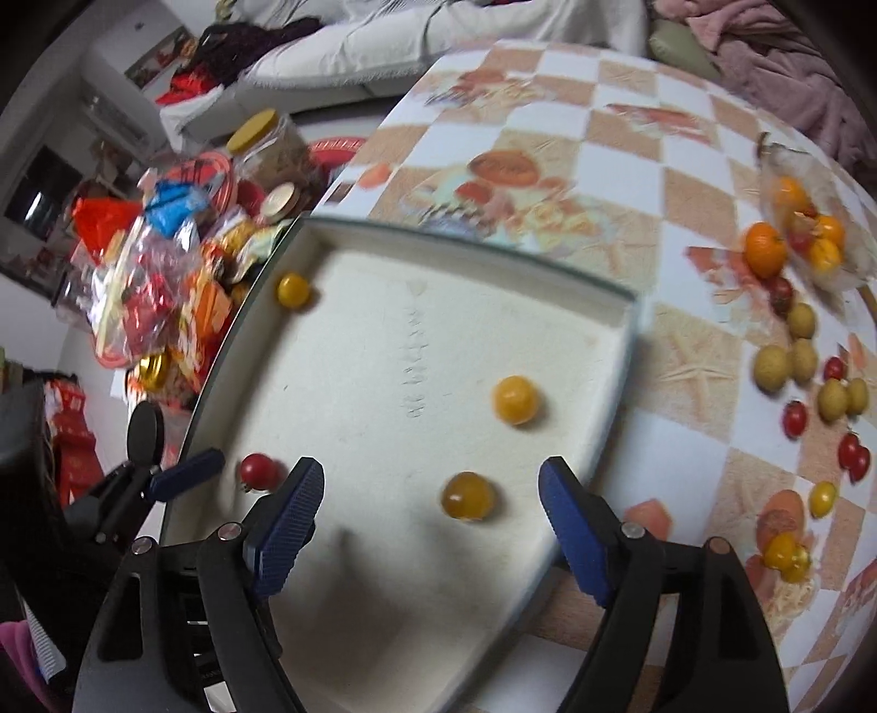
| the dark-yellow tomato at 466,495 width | 23mm |
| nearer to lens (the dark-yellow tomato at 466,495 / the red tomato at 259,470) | the dark-yellow tomato |
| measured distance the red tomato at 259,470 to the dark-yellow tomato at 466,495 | 118mm |
